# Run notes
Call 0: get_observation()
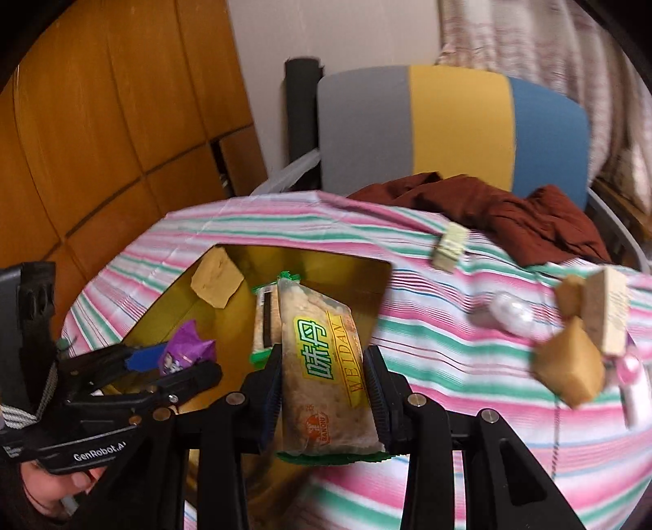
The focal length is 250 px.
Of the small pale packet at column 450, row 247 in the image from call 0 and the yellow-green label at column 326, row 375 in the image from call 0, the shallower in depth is the yellow-green label.
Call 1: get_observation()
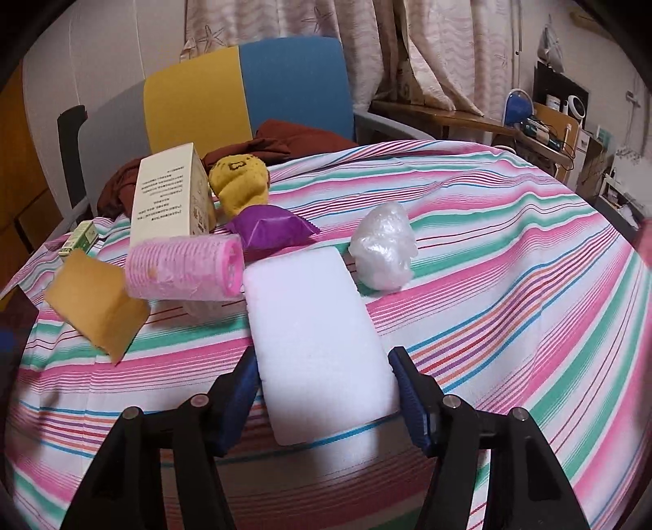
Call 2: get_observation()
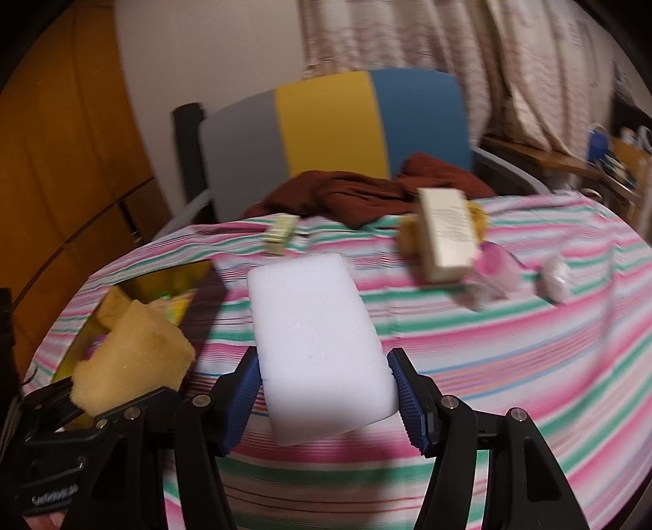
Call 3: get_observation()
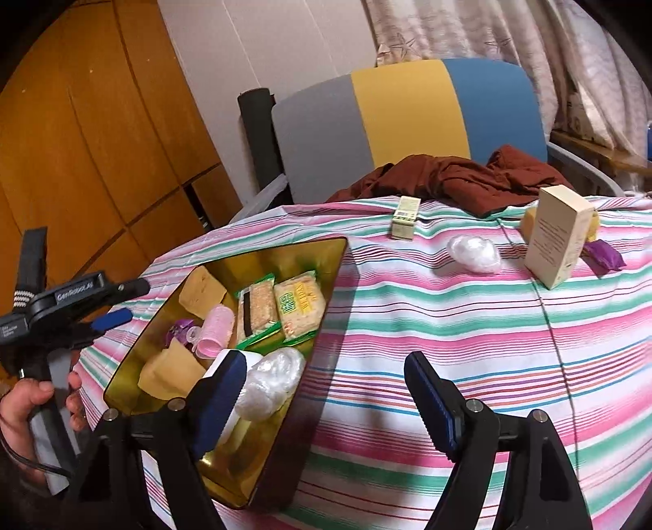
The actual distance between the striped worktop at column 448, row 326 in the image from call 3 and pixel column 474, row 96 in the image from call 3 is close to 92.0 cm.
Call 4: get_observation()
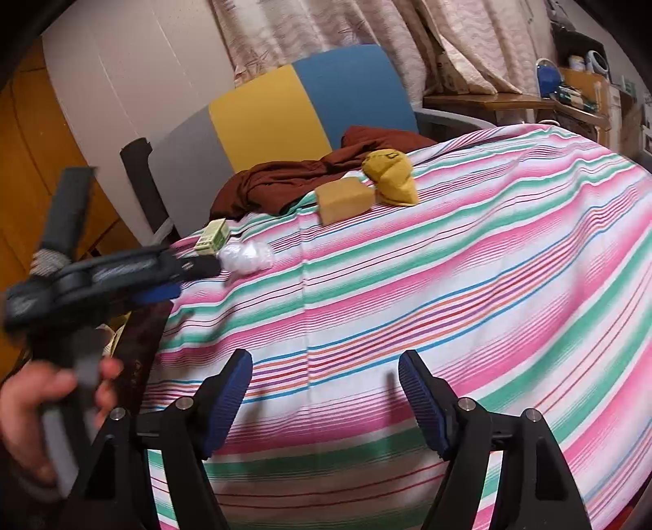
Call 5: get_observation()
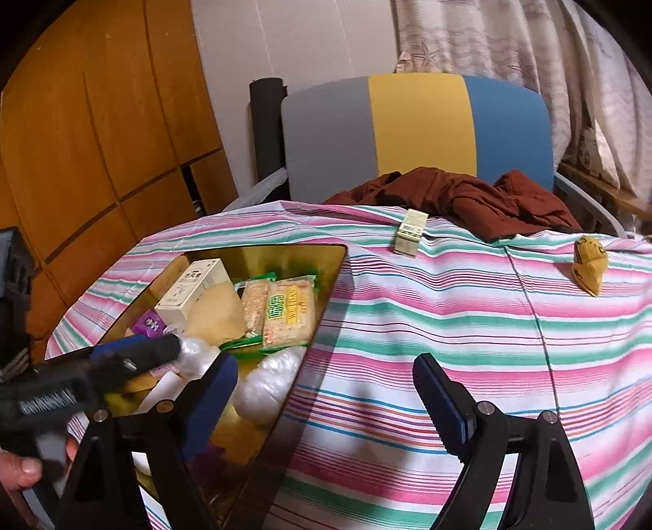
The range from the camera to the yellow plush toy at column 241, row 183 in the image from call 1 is 19.1 cm.
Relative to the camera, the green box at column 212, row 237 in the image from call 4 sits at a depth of 34.3 cm.
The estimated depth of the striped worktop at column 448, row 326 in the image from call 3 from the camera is 20.7 cm.
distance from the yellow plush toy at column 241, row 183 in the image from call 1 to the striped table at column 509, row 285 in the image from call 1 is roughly 22.5 cm
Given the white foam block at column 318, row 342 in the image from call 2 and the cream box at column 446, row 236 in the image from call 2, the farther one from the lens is the cream box.
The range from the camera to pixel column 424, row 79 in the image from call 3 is 62.6 cm.
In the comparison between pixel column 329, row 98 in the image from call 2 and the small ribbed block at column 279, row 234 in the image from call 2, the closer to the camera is the small ribbed block at column 279, row 234 in the image from call 2.
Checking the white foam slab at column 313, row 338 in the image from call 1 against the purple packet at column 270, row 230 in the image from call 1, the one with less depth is the white foam slab.
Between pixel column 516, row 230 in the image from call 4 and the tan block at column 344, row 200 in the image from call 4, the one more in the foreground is pixel column 516, row 230 in the image from call 4.
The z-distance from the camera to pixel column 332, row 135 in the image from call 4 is 81.4 cm.
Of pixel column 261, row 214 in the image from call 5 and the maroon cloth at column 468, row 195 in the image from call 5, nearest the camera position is the maroon cloth at column 468, row 195 in the image from call 5.
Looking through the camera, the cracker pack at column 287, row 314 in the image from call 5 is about 23.8 cm away.
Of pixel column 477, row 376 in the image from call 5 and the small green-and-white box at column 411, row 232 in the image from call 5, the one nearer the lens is pixel column 477, row 376 in the image from call 5.
